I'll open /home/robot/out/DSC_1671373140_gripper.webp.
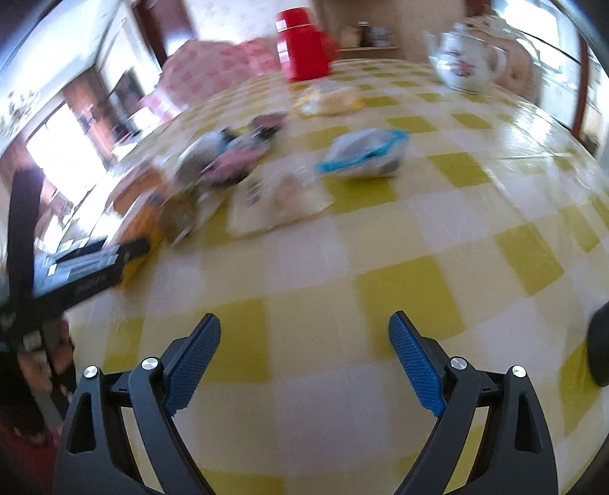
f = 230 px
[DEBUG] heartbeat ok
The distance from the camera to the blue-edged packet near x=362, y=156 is 169 mm.
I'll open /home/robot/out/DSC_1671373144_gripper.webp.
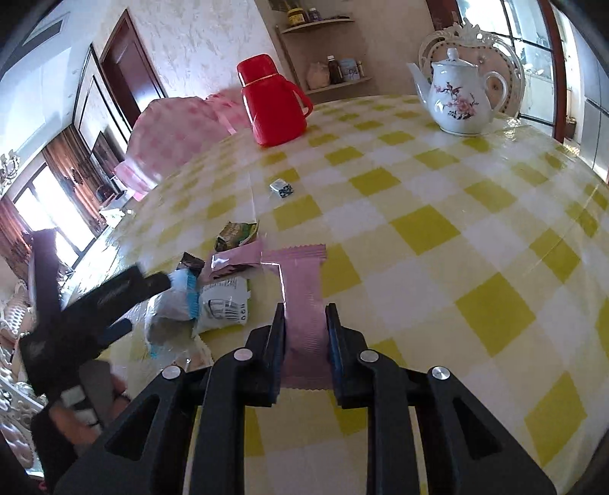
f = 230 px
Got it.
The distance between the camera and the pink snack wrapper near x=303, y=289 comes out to 108 mm.
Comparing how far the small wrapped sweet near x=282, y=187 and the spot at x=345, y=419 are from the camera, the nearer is the spot at x=345, y=419.
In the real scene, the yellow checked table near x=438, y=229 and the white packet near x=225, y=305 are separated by 218 mm, point to point.
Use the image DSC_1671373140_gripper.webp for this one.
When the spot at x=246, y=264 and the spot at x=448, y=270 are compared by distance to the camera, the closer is the spot at x=448, y=270.
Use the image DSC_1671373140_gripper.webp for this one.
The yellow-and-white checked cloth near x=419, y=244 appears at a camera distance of 149 mm.
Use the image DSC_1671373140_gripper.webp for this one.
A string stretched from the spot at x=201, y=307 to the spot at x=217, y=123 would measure 443 mm.
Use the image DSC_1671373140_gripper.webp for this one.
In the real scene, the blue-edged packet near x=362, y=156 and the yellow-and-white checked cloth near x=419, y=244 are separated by 80 mm, point to point.
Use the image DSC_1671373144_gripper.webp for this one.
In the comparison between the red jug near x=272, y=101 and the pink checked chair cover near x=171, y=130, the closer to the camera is the red jug.
